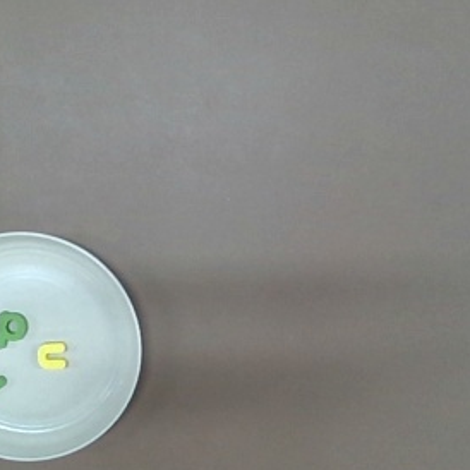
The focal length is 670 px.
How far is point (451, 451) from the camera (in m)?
0.594
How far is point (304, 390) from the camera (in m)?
0.588
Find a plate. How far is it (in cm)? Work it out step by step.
Location: (24, 330)
Endpoints: (11, 234), (36, 459)
Apparent size = sqrt((36 - 11)^2 + (459 - 234)^2) = 226 px
Physical size: about 19.6 cm
Distance = focal length * physical size / apparent size = 670 * 19.6 / 226 = 58.1 cm
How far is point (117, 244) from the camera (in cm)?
57.2
